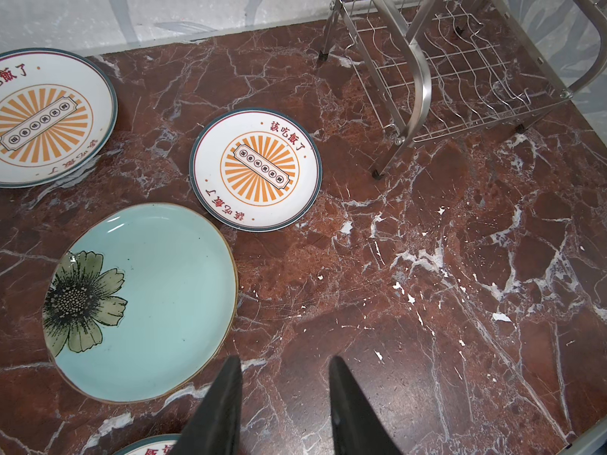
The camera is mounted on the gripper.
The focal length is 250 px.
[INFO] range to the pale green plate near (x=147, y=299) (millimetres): 284
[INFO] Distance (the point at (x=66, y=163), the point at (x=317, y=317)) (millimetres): 367
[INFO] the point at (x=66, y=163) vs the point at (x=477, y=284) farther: point at (x=477, y=284)
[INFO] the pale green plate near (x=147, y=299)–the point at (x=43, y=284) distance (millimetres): 118
